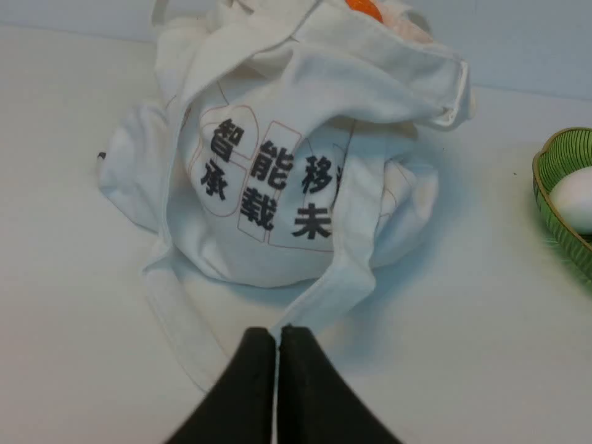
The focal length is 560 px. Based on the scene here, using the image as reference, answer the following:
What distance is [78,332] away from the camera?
276 millimetres

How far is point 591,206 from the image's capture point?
39.6 centimetres

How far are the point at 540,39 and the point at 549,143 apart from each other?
0.180 meters

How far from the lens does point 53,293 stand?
0.291m

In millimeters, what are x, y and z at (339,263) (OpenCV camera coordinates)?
(20, 19, 255)

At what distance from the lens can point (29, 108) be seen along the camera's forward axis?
1.360 ft

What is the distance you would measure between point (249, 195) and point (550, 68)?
47.7 cm

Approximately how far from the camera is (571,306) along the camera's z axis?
38.1cm

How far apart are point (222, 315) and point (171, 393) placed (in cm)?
5.6

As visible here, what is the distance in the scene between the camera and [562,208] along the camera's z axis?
0.404m

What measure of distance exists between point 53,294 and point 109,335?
0.134ft

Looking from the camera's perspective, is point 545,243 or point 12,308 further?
point 545,243

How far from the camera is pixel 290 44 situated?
27.1cm

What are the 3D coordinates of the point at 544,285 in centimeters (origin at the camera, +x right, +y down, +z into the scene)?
(16.9, 4.4, 39.0)

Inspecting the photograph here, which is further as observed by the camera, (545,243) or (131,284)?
(545,243)

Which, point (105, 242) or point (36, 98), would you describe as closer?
point (105, 242)

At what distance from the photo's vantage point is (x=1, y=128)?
38.9cm

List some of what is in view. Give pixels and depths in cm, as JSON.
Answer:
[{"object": "cloth bag", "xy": [296, 184], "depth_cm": 25.7}]
